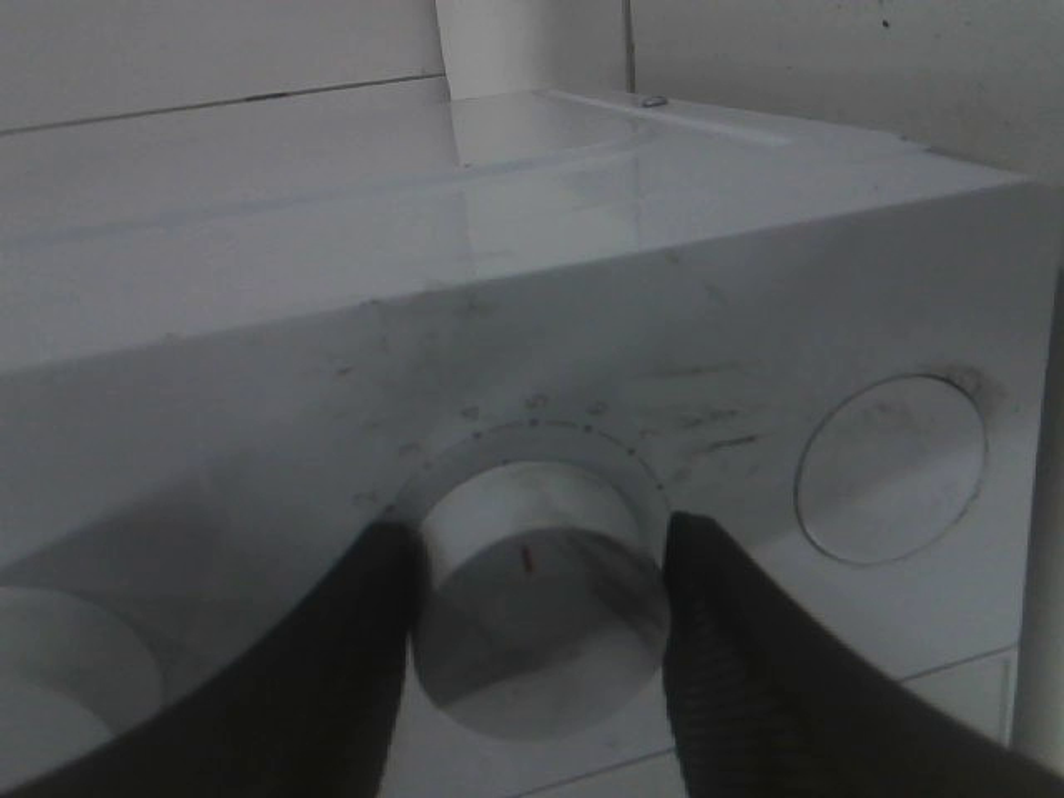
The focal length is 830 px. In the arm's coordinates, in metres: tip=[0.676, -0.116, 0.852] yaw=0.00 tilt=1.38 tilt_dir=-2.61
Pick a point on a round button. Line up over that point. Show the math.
Round button: pixel (891, 464)
Going straight down, the gripper lands at: (533, 583)
Error right in the picture: about -0.009 m, after correcting for the viewing angle (in raw pixels, the point is right of the landing spot)
Error up in the picture: about -0.002 m
Picture right, in the arm's axes = (cos(yaw), sin(yaw)) = (cos(0.00), sin(0.00)) = (1.000, 0.000)
Picture up, in the arm's axes = (-sin(yaw), cos(yaw)) = (0.000, 1.000)
Move = error right * picture right + error up * picture up = -0.009 * (1.000, 0.000) + (-0.002) * (0.000, 1.000) = (-0.009, -0.002) m
Goal = tip + move = (0.676, -0.116) + (-0.009, -0.002) = (0.667, -0.118) m
Length of the move = sqrt((-0.009)^2 + (-0.002)^2) = 0.009 m
Lined up before the move (within 0.02 m)? 0.009 < 0.02, so yes
